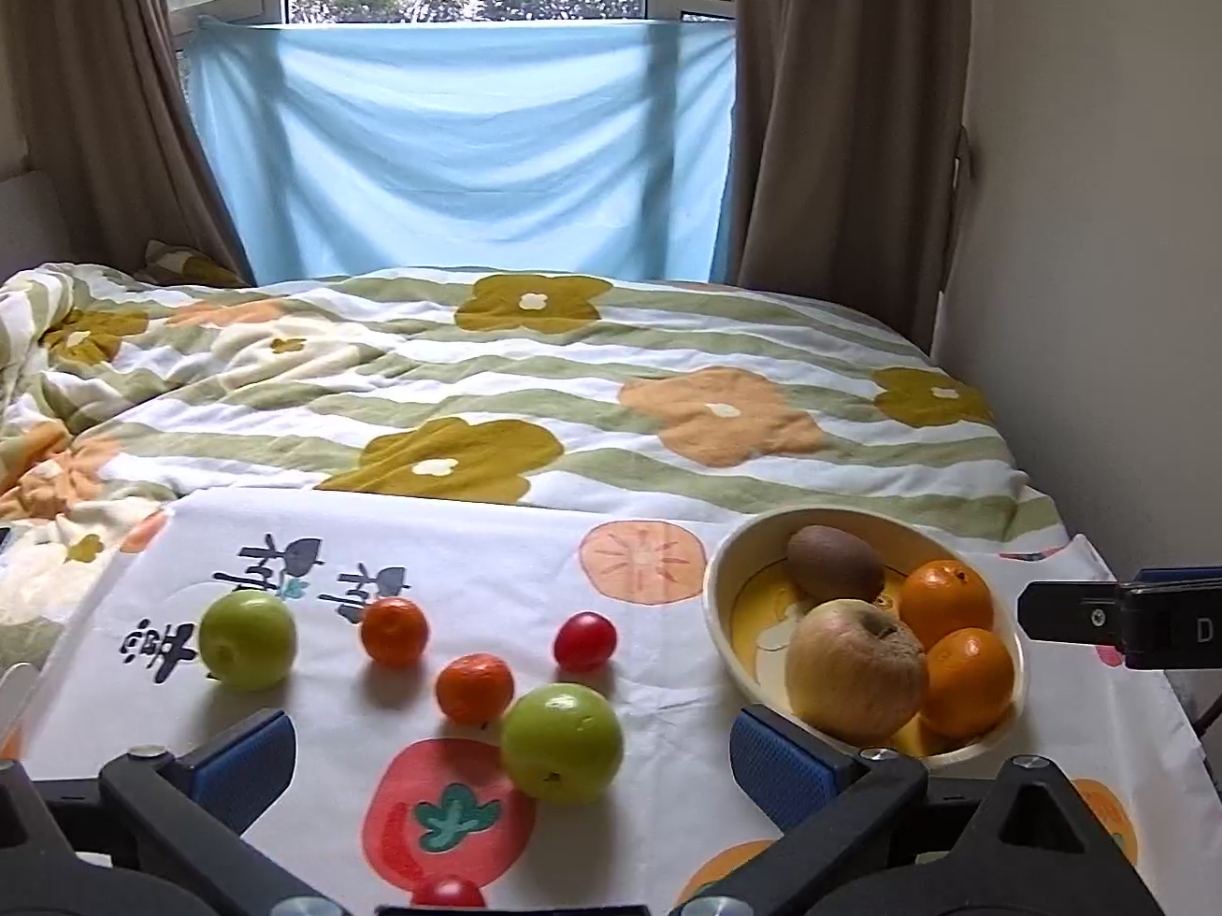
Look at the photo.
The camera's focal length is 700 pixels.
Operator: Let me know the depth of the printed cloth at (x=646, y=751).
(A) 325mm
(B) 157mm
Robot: (A)
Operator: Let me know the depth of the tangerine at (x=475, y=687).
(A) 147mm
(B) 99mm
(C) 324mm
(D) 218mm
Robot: (C)
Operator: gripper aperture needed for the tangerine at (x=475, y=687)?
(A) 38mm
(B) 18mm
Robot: (A)
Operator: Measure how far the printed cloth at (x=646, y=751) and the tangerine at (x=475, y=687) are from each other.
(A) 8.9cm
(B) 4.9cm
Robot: (A)
